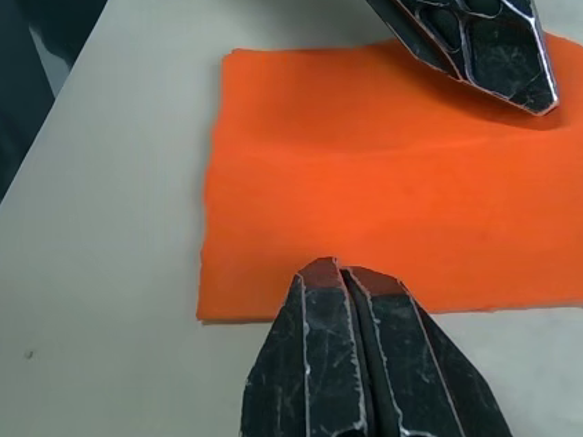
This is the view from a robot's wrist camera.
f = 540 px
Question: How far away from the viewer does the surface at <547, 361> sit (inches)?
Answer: Approximately 3.5 in.

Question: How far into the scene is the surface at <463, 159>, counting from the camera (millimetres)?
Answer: That's 116 mm.

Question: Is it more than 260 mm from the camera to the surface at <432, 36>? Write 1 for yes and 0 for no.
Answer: 0

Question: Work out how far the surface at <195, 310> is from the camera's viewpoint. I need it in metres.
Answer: 0.107 m.

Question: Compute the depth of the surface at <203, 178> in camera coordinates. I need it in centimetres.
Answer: I'd estimate 12.3 cm.

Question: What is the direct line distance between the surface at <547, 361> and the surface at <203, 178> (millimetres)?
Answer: The distance is about 79 mm.

